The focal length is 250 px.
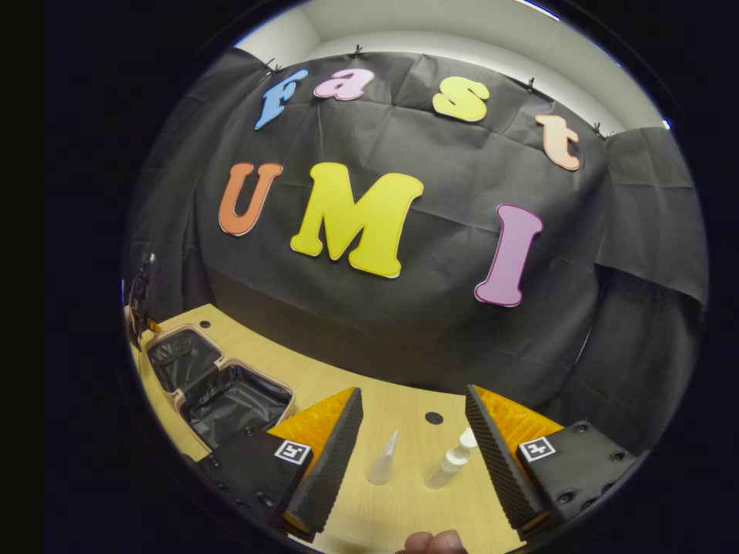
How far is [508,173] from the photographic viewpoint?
0.61 m

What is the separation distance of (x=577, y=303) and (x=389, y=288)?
2.093ft

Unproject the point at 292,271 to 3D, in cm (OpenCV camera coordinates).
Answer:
(-25.7, -2.6, 81.4)

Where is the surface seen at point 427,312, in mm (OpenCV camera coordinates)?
(170, 117, 721)

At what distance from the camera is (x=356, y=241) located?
0.75m

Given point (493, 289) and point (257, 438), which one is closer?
point (257, 438)

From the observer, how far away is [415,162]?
26.43 inches

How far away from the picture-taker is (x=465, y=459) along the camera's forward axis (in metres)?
0.29

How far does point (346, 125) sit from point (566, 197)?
0.74 metres

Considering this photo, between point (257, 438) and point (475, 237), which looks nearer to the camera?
point (257, 438)

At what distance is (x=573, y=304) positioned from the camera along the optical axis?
2.074ft

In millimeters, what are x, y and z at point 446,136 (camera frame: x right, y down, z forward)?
(210, -493, 637)

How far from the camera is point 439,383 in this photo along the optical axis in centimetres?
76.0

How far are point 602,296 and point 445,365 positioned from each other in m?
0.65

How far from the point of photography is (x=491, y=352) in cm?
69.7

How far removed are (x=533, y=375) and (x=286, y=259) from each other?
0.96m

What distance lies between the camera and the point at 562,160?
560mm

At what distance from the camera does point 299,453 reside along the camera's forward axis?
0.07m

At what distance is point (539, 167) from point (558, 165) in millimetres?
84

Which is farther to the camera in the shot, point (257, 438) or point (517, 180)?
point (517, 180)

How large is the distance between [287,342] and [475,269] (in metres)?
0.69
